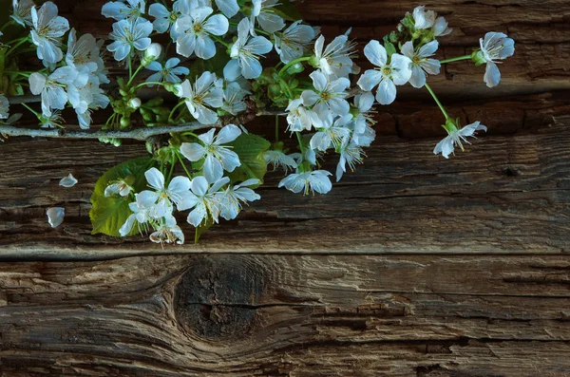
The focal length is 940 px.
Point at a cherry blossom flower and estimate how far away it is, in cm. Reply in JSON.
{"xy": [384, 72], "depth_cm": 41.1}
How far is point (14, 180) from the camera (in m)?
0.48
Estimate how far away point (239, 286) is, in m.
0.47
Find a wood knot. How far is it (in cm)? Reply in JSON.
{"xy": [219, 296], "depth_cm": 47.1}
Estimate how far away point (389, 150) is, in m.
0.48
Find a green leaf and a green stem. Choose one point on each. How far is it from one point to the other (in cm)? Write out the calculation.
Green leaf: pixel (116, 205), depth ≈ 44.2 cm
Green stem: pixel (437, 102), depth ≈ 41.2 cm
Offset in the image plane ≈ 15.3 cm
Depth offset = 44.2 - 41.2 = 3.0 cm
Total distance = √(offset in the image plane² + depth offset²) = √(15.3² + 3.0²) = 15.6 cm
